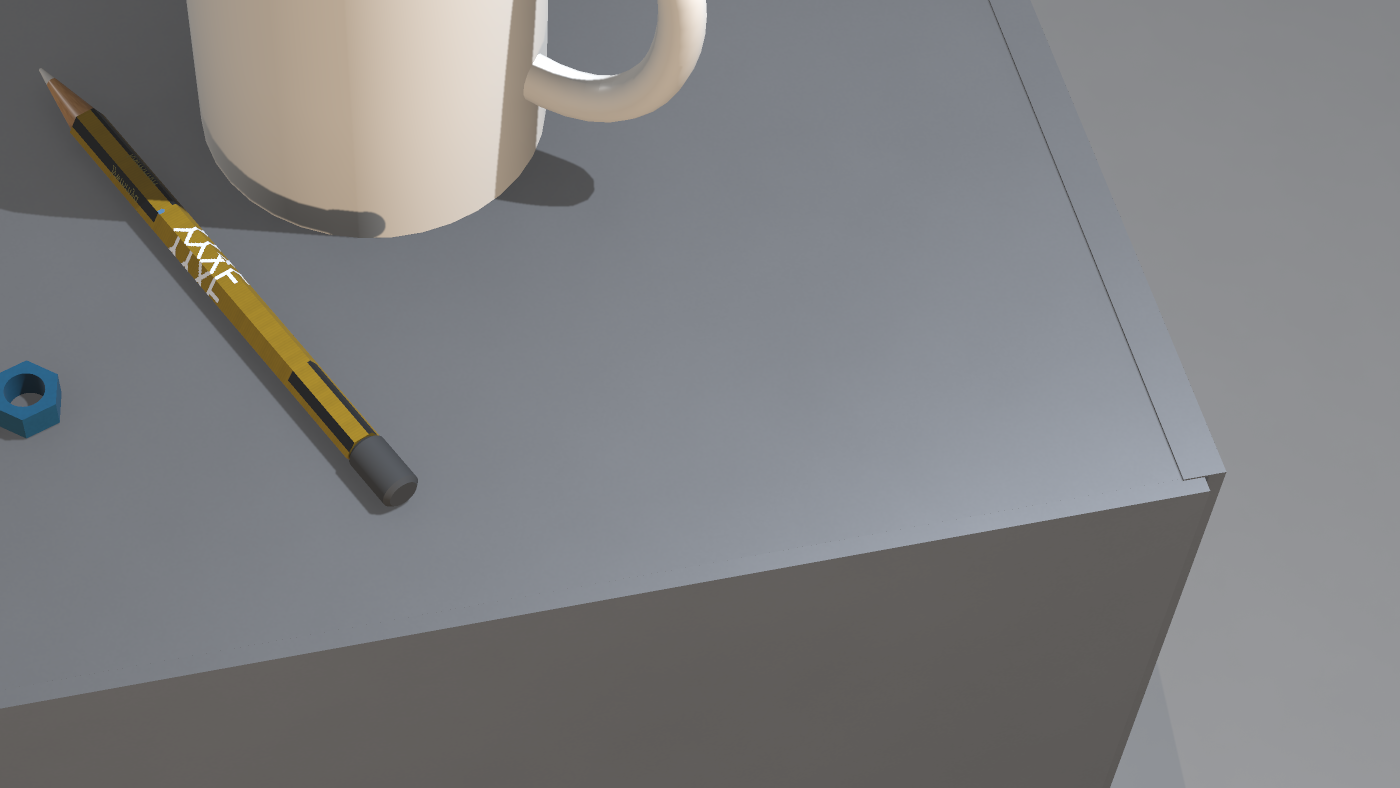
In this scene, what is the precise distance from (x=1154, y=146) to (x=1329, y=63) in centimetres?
16.1

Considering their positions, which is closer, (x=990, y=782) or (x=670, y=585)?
(x=670, y=585)

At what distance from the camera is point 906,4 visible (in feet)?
2.192

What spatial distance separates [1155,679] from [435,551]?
1285mm

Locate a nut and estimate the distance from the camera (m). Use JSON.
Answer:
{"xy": [34, 413], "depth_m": 0.580}

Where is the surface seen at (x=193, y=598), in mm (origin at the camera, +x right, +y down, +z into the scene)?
(-99, 40, 566)

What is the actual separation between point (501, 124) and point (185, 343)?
8.0cm

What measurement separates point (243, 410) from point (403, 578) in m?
0.052

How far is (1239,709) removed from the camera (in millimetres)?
1798

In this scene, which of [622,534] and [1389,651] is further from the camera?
[1389,651]

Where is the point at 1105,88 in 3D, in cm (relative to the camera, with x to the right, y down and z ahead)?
(29.2, -22.0, 209.0)

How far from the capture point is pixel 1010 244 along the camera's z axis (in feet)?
2.063

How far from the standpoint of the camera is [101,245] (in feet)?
2.016

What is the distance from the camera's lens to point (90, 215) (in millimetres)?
619

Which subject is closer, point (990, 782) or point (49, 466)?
point (49, 466)

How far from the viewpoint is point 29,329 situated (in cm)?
60.1

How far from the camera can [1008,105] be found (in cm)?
65.2

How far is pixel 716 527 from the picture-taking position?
0.582 meters
